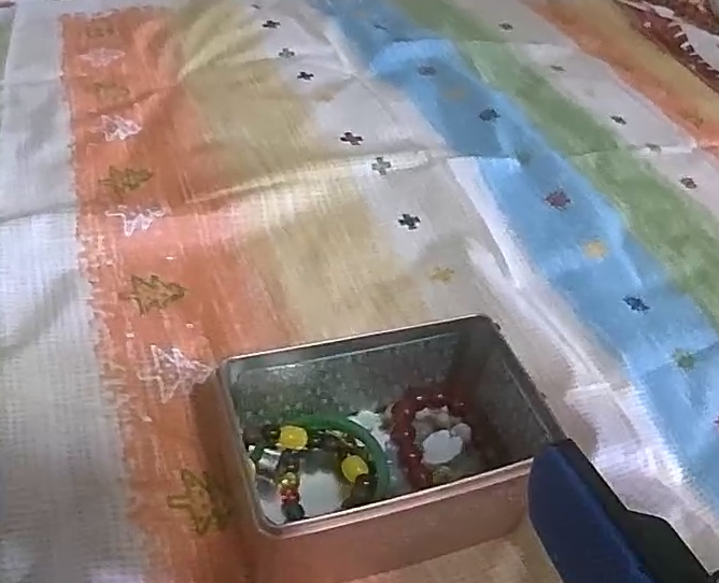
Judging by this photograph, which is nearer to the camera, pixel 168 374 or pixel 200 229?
pixel 168 374

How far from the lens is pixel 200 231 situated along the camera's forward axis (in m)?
0.440

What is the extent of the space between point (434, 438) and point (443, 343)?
0.051 m

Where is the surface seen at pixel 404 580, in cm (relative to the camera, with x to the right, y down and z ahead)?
(2.4, 13.5, 28.9)

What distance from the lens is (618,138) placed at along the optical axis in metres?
0.640

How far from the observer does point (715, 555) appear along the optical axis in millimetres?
300

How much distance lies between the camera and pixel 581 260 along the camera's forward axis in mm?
486

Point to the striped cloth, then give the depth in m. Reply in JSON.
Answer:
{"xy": [32, 200], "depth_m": 0.441}

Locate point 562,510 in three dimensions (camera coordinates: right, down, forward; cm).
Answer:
(3.5, 3.6, 10.3)

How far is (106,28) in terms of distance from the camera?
64.7cm

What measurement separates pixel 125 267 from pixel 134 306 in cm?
3.6

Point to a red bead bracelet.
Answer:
[437, 422]

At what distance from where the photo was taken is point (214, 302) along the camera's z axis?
40.3 cm

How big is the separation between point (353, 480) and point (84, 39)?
553mm

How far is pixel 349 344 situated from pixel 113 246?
19.5 cm

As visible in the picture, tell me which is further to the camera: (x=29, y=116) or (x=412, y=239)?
(x=29, y=116)

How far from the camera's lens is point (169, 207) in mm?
444

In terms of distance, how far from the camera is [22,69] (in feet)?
1.862

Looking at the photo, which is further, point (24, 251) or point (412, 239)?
point (412, 239)
